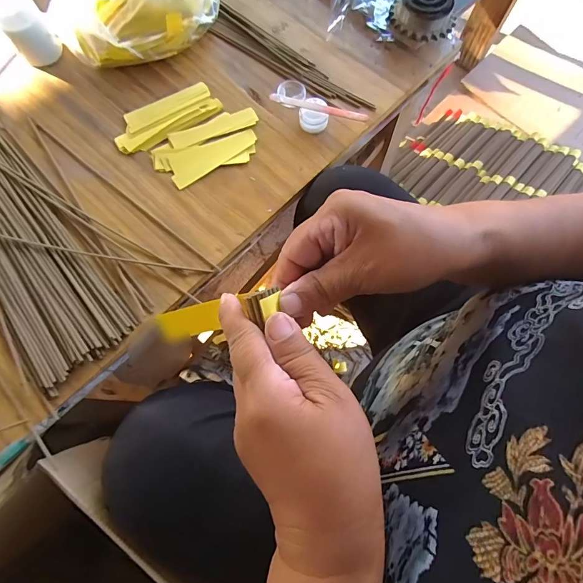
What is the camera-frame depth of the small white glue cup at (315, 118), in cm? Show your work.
Edge pixels: (313, 97), (313, 135)
Real size across the view ≈ 4.8 cm
Size in the image = 135 - 97 = 38 px
Focal length ≈ 350 px
Distance = focal length · real size / size in the image = 350 · 4.8 / 38 = 44.2 cm
